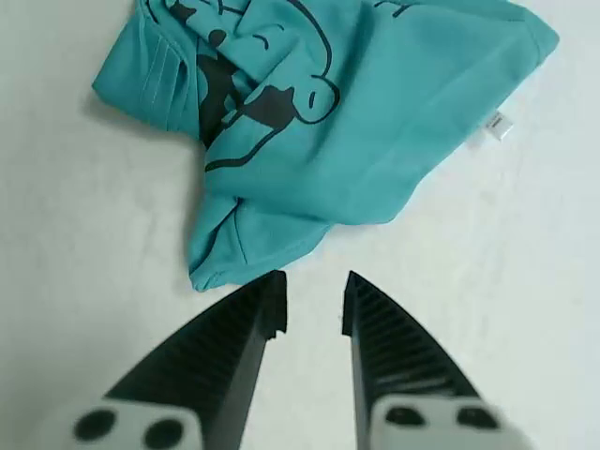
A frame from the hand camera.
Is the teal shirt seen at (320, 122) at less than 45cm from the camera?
Yes
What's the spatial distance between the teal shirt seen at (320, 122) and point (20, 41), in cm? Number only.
18.2
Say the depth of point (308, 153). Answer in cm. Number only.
21.6
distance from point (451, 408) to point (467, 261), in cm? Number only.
19.1
